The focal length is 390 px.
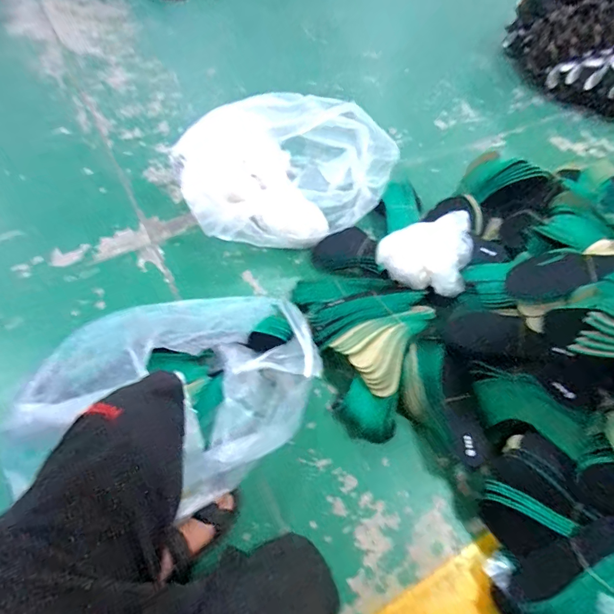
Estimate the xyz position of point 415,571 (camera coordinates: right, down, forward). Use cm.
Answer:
(19.9, 48.6, 71.7)

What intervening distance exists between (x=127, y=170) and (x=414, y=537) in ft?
4.488

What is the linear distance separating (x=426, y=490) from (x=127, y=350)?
635 millimetres

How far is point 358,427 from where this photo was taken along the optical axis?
0.843 meters

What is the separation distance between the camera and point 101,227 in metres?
1.322

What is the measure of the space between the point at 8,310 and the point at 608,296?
1.314 metres

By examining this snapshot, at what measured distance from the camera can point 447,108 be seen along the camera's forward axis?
5.524 feet

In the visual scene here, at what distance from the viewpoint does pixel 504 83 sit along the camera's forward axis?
70.05 inches

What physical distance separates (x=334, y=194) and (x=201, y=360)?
647mm

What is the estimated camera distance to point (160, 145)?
142.1cm

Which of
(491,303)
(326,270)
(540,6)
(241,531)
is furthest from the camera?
(540,6)

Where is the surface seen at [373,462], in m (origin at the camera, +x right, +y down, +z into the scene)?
(0.139, 0.327, 0.822)

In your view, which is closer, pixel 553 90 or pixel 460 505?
pixel 460 505

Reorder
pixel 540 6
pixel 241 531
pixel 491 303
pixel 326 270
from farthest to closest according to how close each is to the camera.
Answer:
pixel 540 6
pixel 326 270
pixel 491 303
pixel 241 531

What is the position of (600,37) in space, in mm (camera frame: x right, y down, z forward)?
(1161, -1064, 1543)

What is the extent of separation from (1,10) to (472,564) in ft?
9.456

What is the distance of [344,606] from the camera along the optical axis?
682 mm

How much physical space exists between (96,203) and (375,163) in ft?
3.095

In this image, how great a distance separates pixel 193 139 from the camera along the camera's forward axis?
116.0 cm

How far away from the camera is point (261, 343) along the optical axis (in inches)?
35.36

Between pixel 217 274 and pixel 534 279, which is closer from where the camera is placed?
pixel 534 279

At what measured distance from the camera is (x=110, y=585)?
1.266 ft
